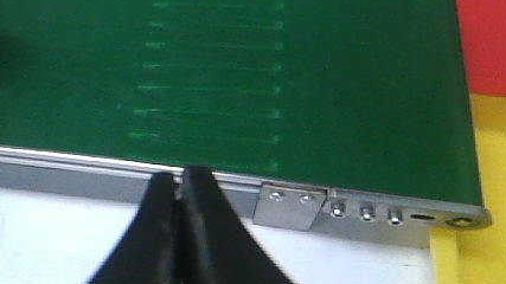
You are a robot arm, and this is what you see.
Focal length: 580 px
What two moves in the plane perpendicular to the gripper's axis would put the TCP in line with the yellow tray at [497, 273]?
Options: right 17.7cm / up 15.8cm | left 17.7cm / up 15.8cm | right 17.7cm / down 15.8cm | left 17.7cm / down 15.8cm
right 17.7cm / down 15.8cm

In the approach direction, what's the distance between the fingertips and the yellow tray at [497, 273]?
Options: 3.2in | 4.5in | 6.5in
6.5in

